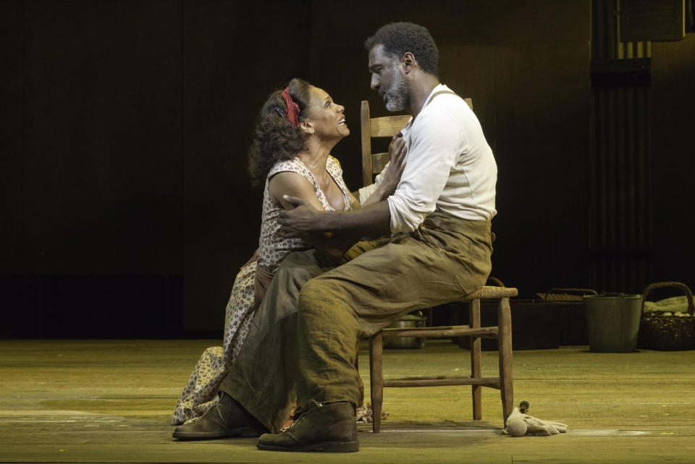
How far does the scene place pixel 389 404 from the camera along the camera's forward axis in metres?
7.42

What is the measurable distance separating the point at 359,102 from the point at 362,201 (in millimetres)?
6129

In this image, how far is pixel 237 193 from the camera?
44.4 ft

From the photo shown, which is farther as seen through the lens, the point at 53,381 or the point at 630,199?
the point at 630,199

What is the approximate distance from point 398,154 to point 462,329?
2.25ft

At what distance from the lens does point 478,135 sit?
585 cm

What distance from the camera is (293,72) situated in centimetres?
1352

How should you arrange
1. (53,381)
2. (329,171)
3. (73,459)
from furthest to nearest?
1. (53,381)
2. (329,171)
3. (73,459)

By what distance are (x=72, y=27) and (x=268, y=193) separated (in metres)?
7.75

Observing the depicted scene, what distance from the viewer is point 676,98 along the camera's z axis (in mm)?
14125

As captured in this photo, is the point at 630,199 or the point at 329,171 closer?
the point at 329,171

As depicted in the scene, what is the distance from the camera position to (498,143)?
42.9ft

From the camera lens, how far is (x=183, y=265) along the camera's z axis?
13602 mm

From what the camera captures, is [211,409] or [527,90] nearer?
[211,409]

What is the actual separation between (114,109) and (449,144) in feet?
27.2

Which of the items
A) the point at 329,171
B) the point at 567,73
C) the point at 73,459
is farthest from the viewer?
the point at 567,73

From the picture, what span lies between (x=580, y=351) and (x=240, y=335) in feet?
17.3

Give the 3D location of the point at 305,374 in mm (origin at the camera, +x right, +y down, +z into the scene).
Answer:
(-124, 422, 5301)

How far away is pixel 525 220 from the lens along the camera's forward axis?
13211mm

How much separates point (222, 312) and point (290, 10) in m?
2.34

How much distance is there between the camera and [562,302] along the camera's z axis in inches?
467

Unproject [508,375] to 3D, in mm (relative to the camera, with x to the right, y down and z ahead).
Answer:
(543, 482, 6016)

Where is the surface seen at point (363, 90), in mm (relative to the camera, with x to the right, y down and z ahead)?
(114, -1033, 13039)
